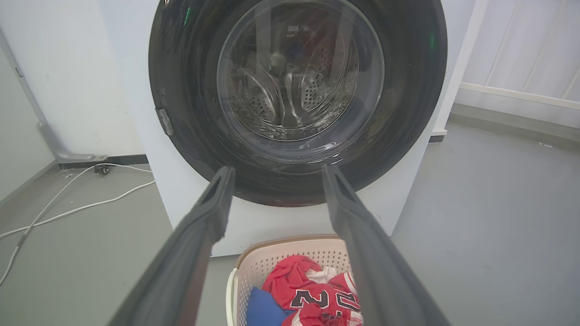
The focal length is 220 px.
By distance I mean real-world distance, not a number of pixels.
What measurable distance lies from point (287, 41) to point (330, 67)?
9.4cm

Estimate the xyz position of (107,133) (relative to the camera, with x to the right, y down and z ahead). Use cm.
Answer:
(-80.1, -10.9, 96.8)

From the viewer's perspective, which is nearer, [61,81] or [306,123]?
[306,123]

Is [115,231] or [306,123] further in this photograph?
[115,231]

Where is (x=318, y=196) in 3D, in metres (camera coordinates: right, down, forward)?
(0.067, 0.084, 0.474)

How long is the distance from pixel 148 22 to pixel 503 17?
6.074 feet

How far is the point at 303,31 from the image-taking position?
37.3cm

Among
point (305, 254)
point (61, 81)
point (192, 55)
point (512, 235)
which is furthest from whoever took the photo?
point (61, 81)

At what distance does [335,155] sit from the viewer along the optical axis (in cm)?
46.8

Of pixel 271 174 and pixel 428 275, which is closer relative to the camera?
pixel 271 174

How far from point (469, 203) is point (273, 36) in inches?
36.77

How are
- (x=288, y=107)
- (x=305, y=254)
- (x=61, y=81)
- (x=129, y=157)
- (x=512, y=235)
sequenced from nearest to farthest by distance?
(x=288, y=107), (x=305, y=254), (x=512, y=235), (x=61, y=81), (x=129, y=157)

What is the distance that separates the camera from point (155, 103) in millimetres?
348

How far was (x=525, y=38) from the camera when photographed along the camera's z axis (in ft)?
3.921

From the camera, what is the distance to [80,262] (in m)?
0.623

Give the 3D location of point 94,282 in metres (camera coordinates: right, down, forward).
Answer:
(-0.520, 0.337, 0.573)

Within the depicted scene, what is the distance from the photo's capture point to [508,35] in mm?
1242

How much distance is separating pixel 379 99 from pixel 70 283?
89.7 cm

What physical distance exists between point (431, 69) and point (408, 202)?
0.611 m

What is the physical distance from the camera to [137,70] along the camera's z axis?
1.126 feet

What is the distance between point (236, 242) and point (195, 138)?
32.3cm

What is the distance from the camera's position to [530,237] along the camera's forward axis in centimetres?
68.5

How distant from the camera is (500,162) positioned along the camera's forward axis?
3.486 ft
